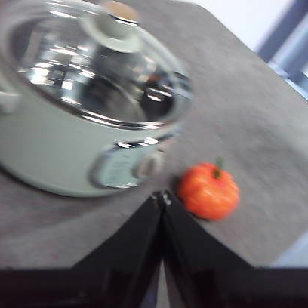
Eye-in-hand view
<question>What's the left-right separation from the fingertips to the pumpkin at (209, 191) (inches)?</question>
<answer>2.6 inches right</answer>
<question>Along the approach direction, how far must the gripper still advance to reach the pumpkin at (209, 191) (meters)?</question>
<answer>0.287 meters</answer>
